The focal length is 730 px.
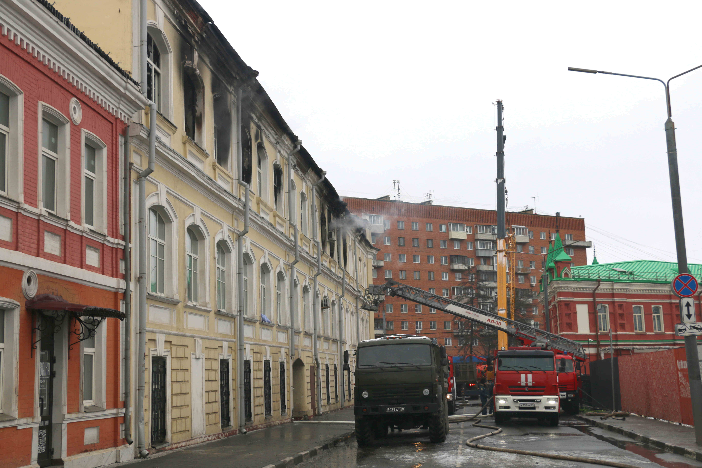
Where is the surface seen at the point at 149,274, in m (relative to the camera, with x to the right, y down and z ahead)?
(-4.32, 0.88, 15.69)

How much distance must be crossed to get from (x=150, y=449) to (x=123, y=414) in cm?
140

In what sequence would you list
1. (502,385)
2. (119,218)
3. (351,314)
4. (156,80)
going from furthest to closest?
(351,314), (502,385), (156,80), (119,218)

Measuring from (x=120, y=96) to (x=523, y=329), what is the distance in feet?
96.1

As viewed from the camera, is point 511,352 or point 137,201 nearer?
point 137,201

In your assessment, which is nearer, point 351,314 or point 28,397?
point 28,397

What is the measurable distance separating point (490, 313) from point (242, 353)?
66.0 feet

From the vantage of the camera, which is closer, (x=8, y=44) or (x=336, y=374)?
(x=8, y=44)

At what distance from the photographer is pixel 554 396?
24078mm

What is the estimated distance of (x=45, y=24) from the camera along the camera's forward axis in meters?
11.5

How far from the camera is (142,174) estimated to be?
49.5ft

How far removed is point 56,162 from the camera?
40.4ft

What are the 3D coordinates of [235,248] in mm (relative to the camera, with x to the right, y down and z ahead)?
(-3416, 444, 21781)

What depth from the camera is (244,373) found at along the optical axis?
2175cm

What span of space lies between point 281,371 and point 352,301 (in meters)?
19.7

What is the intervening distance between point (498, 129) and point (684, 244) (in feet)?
107

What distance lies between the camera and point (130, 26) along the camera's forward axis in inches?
598

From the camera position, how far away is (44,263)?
1130 cm

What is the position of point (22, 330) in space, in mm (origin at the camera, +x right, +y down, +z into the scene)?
(-4811, 1407, 10727)

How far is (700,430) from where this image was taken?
1512cm

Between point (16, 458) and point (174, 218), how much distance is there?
7589mm

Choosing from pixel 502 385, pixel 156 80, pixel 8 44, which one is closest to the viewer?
pixel 8 44

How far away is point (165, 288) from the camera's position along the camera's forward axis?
659 inches
